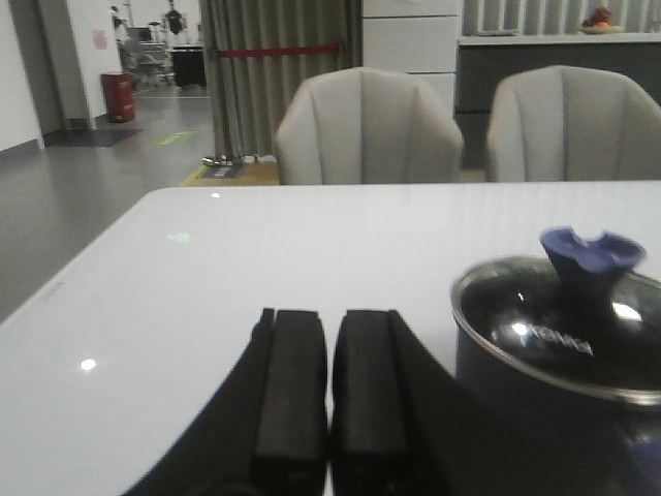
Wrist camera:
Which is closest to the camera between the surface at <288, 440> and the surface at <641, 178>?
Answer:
surface at <288, 440>
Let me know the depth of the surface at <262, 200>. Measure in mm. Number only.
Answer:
858
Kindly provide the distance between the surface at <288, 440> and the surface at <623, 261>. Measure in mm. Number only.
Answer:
302
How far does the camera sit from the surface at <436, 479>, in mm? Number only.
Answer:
66
